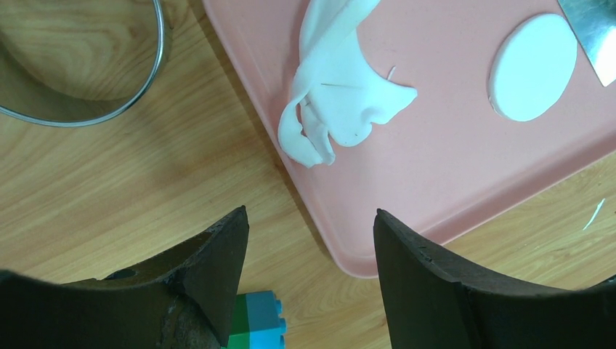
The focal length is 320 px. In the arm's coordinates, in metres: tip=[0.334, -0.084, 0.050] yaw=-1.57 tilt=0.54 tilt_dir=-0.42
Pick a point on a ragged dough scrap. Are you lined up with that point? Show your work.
Ragged dough scrap: pixel (345, 97)
Where the gripper would land: (297, 187)
Offset right in the picture ≈ 0.025 m
Offset up in the picture ≈ 0.050 m
Picture right, in the arm's axes = (cos(yaw), sin(yaw)) = (cos(-1.57), sin(-1.57)) = (0.001, -1.000)
Picture up, in the arm's axes = (-sin(yaw), cos(yaw)) = (1.000, 0.001)
Move = offset right · picture right + offset up · picture up = 0.025 · (0.001, -1.000) + 0.050 · (1.000, 0.001) = (0.050, -0.025) m
Goal = tip + move = (0.334, -0.084) + (0.050, -0.025) = (0.384, -0.109) m
Distance to move = √(0.050² + (-0.025)²) = 0.056 m
Lined up (within 0.02 m)? 0.056 ≥ 0.02, so no
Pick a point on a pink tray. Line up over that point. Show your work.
Pink tray: pixel (445, 166)
Where the gripper would land: (297, 187)
Offset right in the picture ≈ 0.103 m
Offset up in the picture ≈ 0.001 m
Picture right, in the arm's axes = (cos(yaw), sin(yaw)) = (cos(-1.57), sin(-1.57)) = (0.001, -1.000)
Picture up, in the arm's axes = (-sin(yaw), cos(yaw)) = (1.000, 0.001)
Move = offset right · picture right + offset up · picture up = 0.103 · (0.001, -1.000) + 0.001 · (1.000, 0.001) = (0.001, -0.103) m
Goal = tip + move = (0.334, -0.084) + (0.001, -0.103) = (0.335, -0.187) m
Distance to move = √(0.001² + (-0.103)²) = 0.103 m
Lined up already (within 0.02 m)? 0.103 ≥ 0.02, so no
